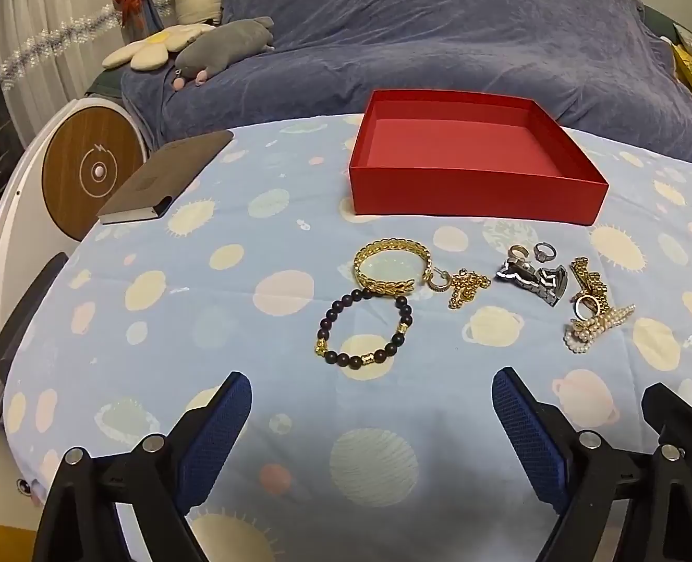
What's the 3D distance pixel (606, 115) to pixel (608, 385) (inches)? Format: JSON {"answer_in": 37}
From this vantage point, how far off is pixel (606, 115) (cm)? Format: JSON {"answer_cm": 63}
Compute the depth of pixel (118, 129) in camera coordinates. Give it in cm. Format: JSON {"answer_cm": 80}
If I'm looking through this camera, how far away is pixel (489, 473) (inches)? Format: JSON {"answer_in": 5}
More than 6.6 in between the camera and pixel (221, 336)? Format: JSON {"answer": true}
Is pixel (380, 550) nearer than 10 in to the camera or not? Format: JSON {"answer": true}
